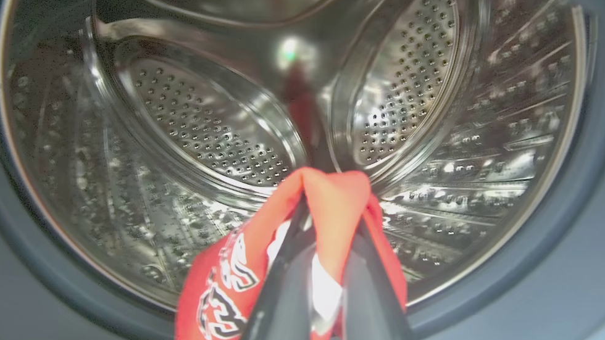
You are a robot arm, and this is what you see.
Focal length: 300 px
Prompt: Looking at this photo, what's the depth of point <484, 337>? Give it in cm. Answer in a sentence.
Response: Point <484, 337> sits 19.9 centimetres from the camera.

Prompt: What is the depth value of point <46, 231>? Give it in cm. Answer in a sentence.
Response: Point <46, 231> has a depth from the camera of 17.0 centimetres.

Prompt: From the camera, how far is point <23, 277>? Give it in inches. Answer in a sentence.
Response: Looking through the camera, point <23, 277> is about 5.8 inches away.

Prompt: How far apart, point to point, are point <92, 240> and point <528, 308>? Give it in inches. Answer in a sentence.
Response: The distance of point <92, 240> from point <528, 308> is about 11.5 inches.

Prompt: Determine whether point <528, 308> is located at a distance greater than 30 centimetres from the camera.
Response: no

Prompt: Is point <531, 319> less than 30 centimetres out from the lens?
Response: yes

